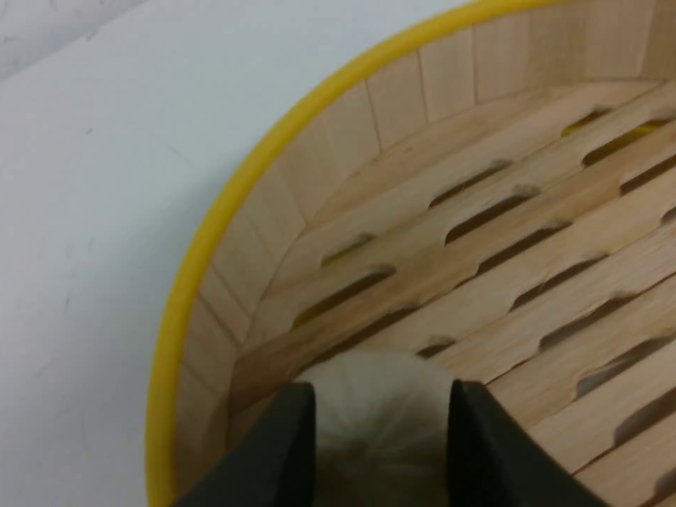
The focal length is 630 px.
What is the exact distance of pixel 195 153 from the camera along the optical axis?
0.288 meters

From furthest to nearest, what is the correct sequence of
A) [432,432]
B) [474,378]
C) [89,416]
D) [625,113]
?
[89,416], [625,113], [474,378], [432,432]

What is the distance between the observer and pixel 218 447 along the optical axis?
6.23 inches

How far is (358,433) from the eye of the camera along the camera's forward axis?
5.55 inches

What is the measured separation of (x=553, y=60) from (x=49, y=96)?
253 millimetres

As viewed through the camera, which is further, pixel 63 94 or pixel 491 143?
pixel 63 94

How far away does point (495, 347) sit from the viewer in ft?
0.542

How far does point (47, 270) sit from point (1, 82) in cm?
11.1

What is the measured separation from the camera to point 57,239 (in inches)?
10.91

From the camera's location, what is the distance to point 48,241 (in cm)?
27.8

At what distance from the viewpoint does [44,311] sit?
25.6 cm

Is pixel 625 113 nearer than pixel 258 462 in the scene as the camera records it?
No

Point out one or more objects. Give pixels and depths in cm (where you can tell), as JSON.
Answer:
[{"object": "off-white steamed bun", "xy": [380, 437], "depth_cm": 14.0}, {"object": "steamer basket", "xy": [296, 212]}]

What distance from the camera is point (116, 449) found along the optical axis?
21.6 cm

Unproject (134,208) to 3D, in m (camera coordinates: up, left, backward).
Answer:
(0.020, 0.087, -0.278)

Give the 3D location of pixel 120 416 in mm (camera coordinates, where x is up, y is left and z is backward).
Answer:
(-57, 75, -223)

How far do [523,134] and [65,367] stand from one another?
0.182 meters

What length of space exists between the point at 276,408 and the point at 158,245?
174mm
